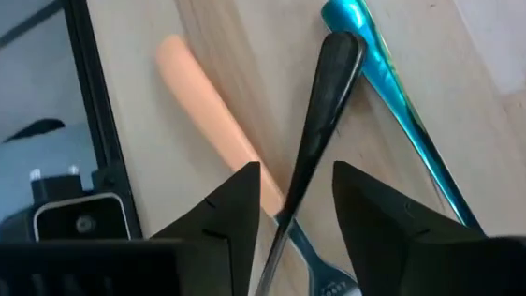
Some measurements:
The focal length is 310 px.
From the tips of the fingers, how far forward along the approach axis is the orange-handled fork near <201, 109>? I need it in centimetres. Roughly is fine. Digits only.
5
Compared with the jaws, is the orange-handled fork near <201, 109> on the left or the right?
left
